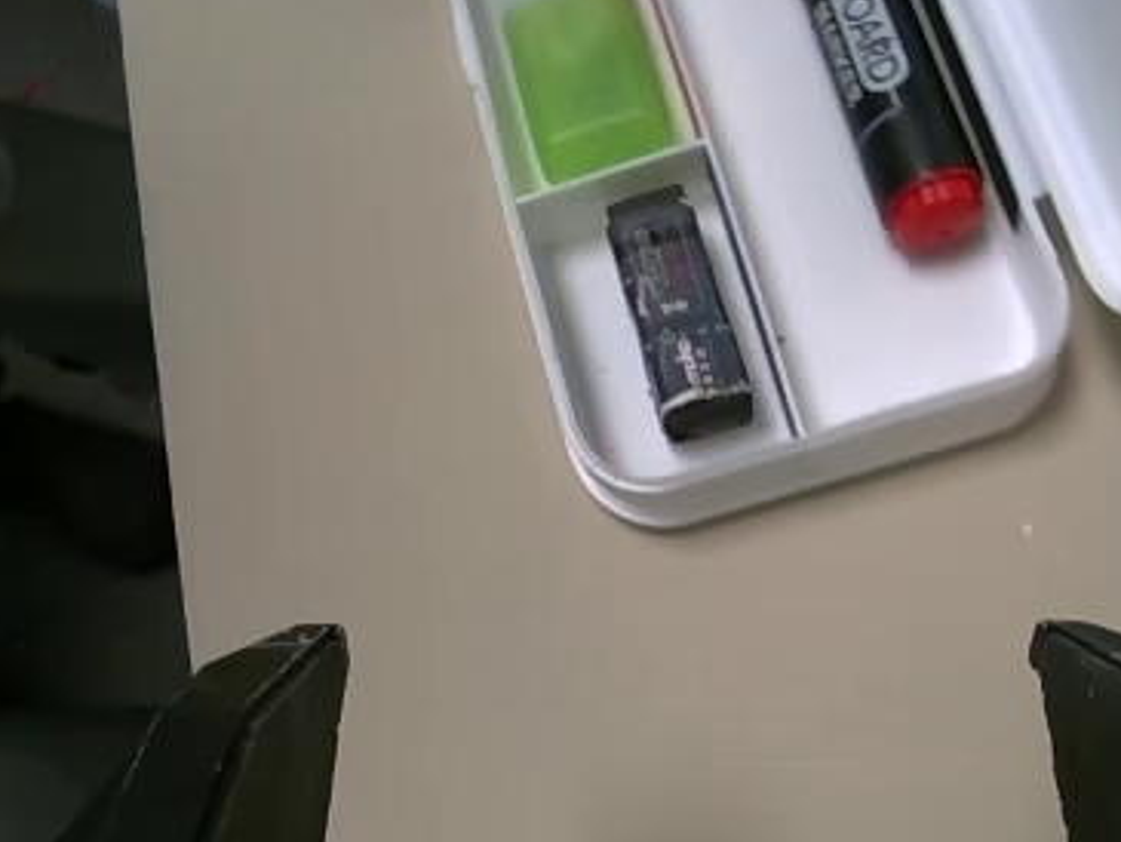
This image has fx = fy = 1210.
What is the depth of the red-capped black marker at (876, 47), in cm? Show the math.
Real size ≈ 1.7 cm
Endpoints: (826, 64), (922, 32)
Apparent size = √((922 - 826)² + (64 - 32)²) = 101 px
Depth = focal length × real size / apparent size = 1210 × 1.7 / 101 = 20.4 cm
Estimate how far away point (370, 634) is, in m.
0.214
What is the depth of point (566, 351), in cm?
21.9
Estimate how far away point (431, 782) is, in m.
0.205
